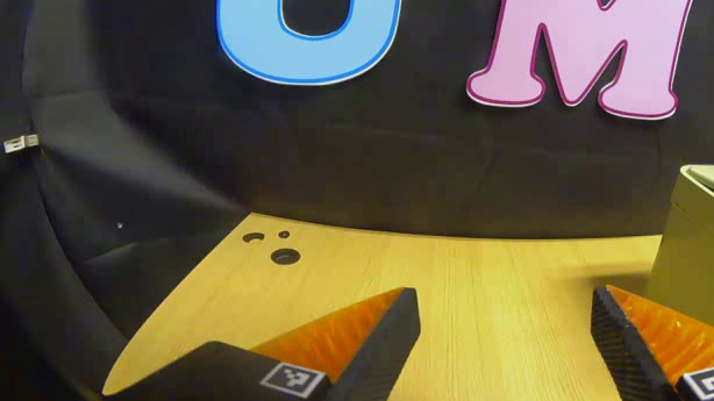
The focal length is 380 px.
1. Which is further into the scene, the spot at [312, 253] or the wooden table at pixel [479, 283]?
The spot at [312, 253].
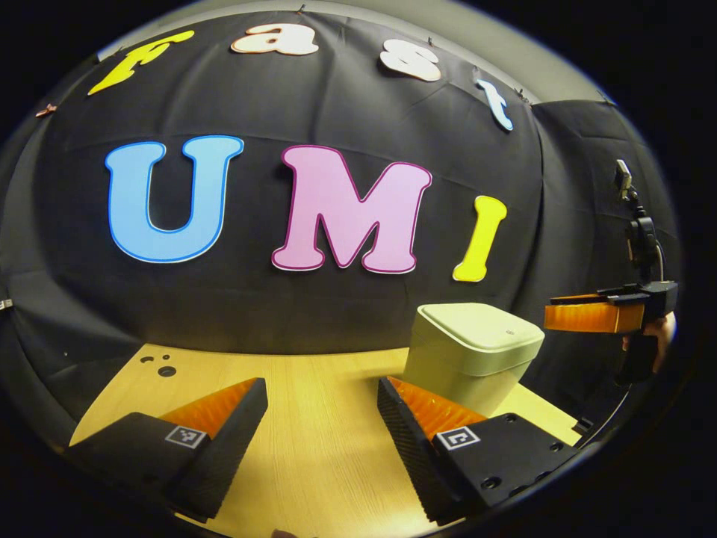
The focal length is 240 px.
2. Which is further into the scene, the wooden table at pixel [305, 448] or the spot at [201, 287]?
The spot at [201, 287].
